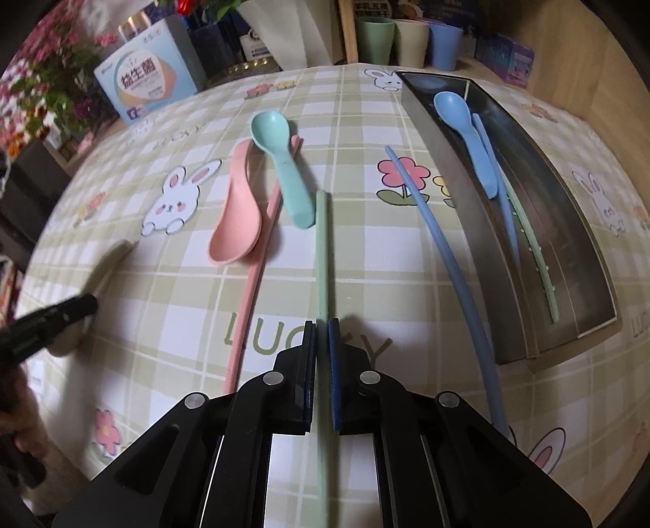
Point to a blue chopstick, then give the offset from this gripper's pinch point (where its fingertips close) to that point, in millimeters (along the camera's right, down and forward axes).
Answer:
[447,252], offset (76, -47, 11)

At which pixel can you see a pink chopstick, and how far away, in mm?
(252, 293), 146 mm

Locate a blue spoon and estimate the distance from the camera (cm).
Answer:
(466, 130), 17.1 cm

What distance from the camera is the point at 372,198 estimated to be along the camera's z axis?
0.551ft

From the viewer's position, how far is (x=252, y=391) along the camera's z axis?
70 millimetres

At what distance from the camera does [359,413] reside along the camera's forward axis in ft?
0.22

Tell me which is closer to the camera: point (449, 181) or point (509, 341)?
point (509, 341)

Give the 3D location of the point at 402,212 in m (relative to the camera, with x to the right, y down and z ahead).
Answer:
(0.054, -0.038, 0.159)

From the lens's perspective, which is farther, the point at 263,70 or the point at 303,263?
the point at 263,70

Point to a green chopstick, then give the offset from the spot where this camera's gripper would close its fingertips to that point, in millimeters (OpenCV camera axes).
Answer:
[322,243], offset (0, -53, 24)

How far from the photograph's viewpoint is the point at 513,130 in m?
0.15

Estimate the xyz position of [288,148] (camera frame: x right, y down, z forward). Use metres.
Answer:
(-0.027, -0.102, 0.192)

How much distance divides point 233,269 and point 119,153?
0.42 m

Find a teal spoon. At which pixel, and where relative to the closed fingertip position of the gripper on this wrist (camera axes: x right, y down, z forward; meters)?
(284, 162), offset (-0.028, -0.114, 0.041)

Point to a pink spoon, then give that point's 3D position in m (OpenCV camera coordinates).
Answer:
(238, 219), at (-0.056, -0.034, 0.162)

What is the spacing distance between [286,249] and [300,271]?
0.02m

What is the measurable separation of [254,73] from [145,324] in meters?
0.56

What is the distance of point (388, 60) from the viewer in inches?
13.08

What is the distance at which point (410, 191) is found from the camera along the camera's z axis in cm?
16.4

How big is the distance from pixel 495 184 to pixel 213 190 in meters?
0.23

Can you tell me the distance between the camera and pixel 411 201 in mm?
163

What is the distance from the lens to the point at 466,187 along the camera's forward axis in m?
0.13

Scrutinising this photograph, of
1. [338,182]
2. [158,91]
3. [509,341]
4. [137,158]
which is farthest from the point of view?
[158,91]
